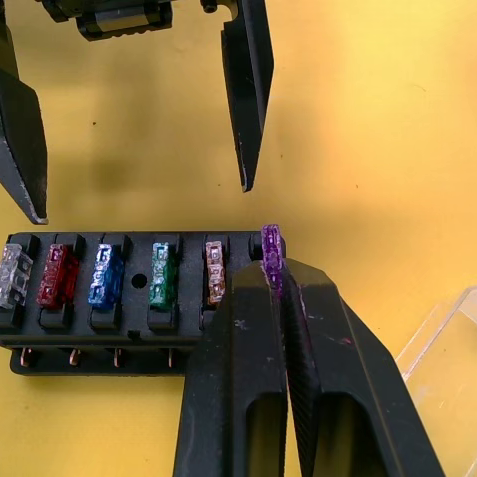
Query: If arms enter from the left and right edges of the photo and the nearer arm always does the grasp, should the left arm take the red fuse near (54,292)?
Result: yes
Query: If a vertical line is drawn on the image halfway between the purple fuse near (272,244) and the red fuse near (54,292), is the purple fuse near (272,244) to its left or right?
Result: right
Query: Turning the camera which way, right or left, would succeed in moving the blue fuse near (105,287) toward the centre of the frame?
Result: left
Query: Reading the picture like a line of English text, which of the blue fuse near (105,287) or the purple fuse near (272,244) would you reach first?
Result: the blue fuse
